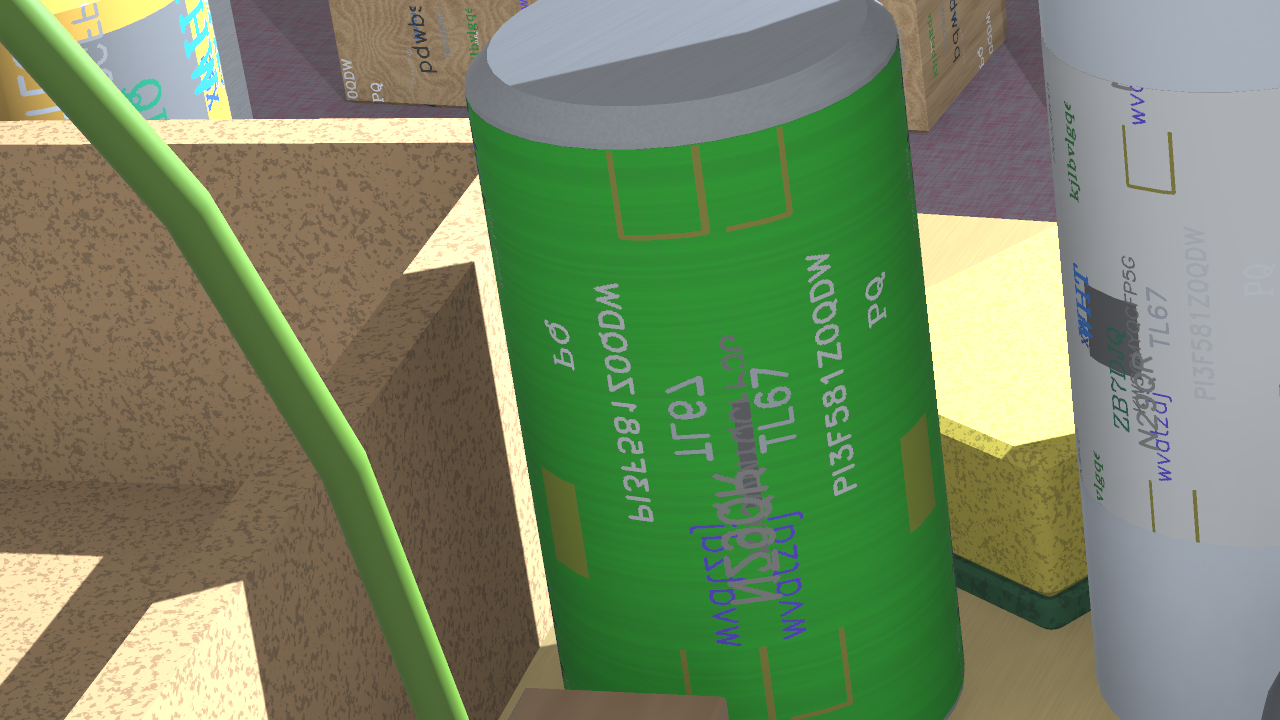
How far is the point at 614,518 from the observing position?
532 millimetres

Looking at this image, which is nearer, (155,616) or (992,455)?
(155,616)

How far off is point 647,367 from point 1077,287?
0.068m

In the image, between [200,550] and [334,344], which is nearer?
[200,550]

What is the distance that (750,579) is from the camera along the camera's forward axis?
530 millimetres

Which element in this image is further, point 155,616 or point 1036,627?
point 1036,627

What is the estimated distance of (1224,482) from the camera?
0.524 m

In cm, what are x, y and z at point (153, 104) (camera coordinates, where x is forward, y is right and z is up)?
(67.0, -9.4, 4.9)

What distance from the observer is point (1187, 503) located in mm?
528

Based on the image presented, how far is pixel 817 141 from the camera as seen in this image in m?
0.504

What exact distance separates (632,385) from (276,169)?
137 millimetres

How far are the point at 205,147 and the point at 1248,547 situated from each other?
0.213 m

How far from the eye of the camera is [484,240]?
580 millimetres

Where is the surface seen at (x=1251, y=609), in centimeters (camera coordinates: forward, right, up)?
(53.3, 9.4, -3.8)

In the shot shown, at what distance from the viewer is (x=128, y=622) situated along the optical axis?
24.69 inches

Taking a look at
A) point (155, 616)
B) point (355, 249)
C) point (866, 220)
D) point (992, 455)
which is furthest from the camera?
point (355, 249)

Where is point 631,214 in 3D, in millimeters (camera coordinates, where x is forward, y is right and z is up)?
(504, -1, 21)

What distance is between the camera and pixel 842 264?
0.514 meters

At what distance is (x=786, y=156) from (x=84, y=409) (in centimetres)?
21.5

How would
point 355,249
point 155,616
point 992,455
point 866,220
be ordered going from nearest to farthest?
point 155,616, point 866,220, point 992,455, point 355,249

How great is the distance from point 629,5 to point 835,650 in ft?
0.343

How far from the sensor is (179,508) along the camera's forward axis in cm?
66.3
